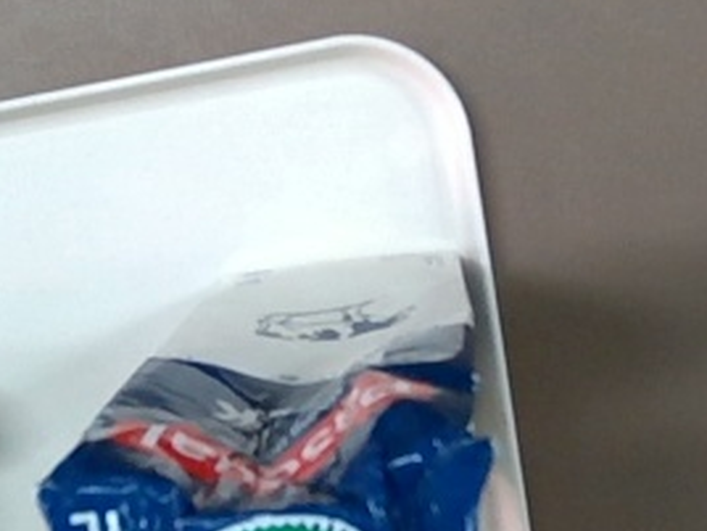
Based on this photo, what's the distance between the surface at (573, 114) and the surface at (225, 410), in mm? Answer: 173 millimeters.
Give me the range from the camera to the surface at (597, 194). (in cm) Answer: 30.4 centimeters.
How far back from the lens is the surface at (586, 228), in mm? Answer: 305 millimeters.
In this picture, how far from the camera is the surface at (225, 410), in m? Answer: 0.167 meters.
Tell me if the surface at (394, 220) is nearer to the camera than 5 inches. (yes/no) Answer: No.
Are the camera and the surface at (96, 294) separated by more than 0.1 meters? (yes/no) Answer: Yes.
